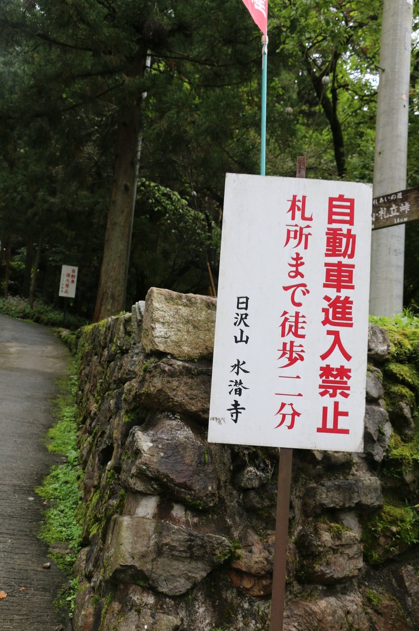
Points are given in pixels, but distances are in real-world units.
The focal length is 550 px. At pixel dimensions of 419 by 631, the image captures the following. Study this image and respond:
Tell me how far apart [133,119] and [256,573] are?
31.1ft

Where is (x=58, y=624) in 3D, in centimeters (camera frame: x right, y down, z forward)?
(-86, 176, 312)

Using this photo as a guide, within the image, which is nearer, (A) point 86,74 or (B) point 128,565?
(B) point 128,565

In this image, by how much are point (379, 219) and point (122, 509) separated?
289 centimetres

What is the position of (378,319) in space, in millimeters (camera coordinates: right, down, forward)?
(1409, 37, 4582)

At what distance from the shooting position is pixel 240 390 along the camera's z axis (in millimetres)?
2504

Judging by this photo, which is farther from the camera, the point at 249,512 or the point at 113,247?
the point at 113,247

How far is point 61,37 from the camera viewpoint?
9000mm

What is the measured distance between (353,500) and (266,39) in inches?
143

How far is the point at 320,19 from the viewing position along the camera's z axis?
943 centimetres

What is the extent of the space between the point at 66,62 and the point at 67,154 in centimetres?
241

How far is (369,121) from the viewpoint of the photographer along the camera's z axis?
12852 millimetres

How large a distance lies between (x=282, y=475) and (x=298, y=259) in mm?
1005

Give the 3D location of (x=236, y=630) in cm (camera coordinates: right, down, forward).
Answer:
(13, 156, 272)

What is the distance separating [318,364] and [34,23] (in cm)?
890

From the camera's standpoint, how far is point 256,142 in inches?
450

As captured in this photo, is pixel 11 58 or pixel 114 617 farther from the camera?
pixel 11 58

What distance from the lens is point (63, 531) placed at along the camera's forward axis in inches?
164

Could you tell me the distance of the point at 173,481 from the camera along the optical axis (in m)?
2.84

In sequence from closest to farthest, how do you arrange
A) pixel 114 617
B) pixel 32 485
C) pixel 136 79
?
1. pixel 114 617
2. pixel 32 485
3. pixel 136 79

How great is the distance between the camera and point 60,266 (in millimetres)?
22516

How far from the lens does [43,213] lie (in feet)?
60.1

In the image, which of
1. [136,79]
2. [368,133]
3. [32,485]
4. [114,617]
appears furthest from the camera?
[368,133]
